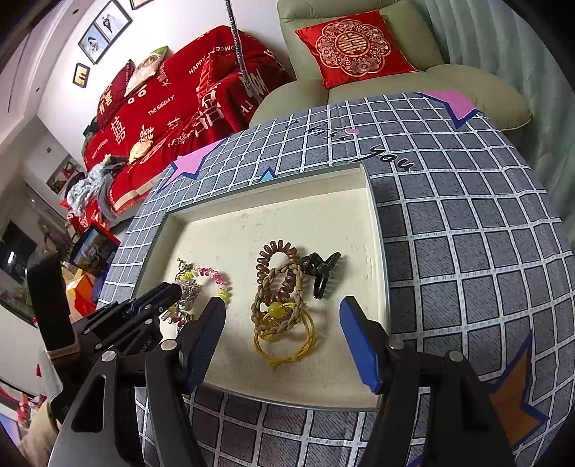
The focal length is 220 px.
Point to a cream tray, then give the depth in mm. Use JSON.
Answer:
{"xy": [375, 230], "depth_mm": 170}

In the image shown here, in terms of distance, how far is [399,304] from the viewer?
5.97 inches

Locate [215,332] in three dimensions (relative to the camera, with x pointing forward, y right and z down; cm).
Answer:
(9.6, -3.1, 4.1)

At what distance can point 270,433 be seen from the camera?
0.13 meters

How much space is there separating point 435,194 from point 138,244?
1.606 ft

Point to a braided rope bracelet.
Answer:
(264, 288)

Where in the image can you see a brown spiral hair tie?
(274, 249)

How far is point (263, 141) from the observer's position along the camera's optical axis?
1.237 ft

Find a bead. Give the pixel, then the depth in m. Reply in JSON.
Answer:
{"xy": [283, 341], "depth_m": 0.172}

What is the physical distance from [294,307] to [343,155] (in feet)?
0.69

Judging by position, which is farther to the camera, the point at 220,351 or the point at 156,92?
the point at 156,92

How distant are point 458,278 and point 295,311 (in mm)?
139

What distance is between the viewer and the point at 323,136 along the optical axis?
12.22 inches

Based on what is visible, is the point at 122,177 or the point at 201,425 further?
the point at 122,177

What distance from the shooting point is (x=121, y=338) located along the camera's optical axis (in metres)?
0.12

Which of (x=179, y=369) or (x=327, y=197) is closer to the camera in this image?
(x=179, y=369)

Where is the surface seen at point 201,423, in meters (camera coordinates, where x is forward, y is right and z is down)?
(0.153, -0.078, 0.173)

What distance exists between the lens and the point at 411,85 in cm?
49.8

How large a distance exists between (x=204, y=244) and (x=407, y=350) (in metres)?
0.26

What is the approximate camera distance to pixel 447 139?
215mm

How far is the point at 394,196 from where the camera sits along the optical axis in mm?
204
